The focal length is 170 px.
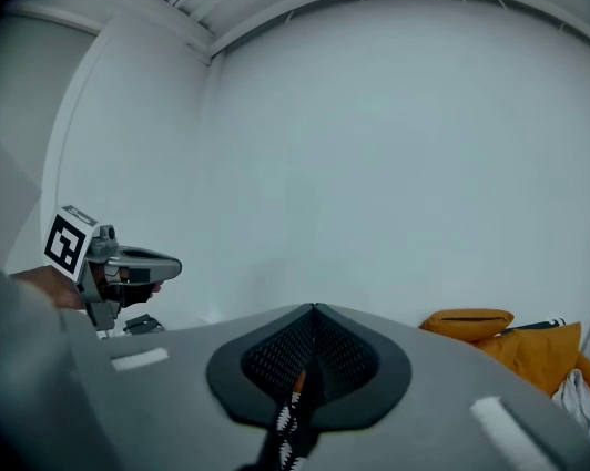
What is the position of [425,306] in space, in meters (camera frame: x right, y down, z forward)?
(0.557, 0.321, 0.573)

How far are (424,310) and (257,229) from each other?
946 millimetres

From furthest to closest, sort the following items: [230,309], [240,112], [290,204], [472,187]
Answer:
1. [230,309]
2. [240,112]
3. [290,204]
4. [472,187]

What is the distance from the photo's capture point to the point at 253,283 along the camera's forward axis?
1.031 metres

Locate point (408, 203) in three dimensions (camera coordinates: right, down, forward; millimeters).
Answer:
(466, -132, 587)

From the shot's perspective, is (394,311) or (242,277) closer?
(394,311)

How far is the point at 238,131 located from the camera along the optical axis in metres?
1.009

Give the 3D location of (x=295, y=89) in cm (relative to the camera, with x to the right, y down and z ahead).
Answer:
(-2.2, -85.4, 79.0)

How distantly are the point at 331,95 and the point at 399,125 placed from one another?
1.298 ft

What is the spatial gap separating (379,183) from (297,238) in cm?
47.4

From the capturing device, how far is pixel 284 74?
81.6 cm

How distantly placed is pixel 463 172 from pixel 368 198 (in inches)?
16.90

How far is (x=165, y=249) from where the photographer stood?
1.059 meters

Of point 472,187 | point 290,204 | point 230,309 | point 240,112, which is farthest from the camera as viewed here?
point 230,309

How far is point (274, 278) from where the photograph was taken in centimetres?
94.9

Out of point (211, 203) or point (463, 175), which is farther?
point (211, 203)

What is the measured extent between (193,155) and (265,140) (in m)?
0.743

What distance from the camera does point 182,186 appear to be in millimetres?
1148

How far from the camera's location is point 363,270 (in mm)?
706

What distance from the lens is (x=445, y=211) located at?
0.512 meters

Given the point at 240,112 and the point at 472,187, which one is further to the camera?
the point at 240,112

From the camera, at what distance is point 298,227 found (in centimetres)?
84.6

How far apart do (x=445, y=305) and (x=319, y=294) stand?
0.592 metres
